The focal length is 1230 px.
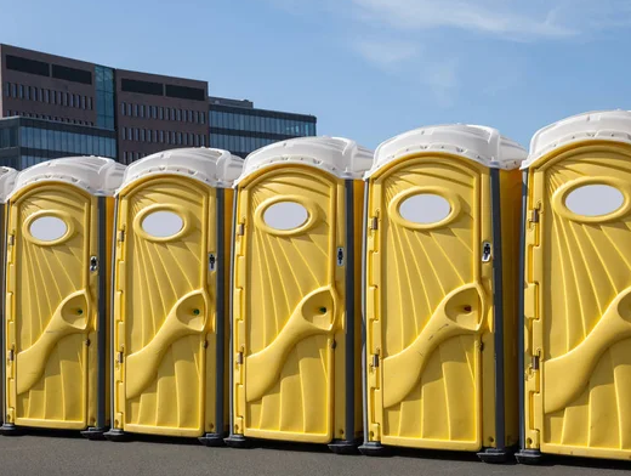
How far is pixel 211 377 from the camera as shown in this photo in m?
9.42

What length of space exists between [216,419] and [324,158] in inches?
86.0

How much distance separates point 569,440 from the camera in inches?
315

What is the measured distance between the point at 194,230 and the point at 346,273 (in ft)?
4.36

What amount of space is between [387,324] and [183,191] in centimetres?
198

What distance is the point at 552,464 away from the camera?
8.10 metres

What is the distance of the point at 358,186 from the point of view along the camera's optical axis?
29.5 feet

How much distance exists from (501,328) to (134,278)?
3054 millimetres

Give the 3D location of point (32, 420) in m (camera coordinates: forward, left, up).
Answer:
(10.23, 2.35, -1.51)

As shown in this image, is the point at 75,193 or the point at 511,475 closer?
the point at 511,475

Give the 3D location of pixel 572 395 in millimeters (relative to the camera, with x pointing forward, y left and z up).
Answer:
(7967, -1664, -1019)

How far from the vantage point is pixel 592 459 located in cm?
816

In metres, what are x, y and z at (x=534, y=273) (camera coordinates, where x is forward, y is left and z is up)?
(8.11, -1.44, -0.24)

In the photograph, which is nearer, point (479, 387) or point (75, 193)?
point (479, 387)

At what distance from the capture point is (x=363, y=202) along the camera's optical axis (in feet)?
29.6

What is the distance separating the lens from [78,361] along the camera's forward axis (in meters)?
10.0

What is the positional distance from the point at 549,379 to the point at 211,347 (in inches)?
106

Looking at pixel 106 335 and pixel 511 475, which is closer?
pixel 511 475

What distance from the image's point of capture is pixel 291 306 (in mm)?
8998

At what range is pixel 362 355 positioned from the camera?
29.0ft

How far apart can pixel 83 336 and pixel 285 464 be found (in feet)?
7.77
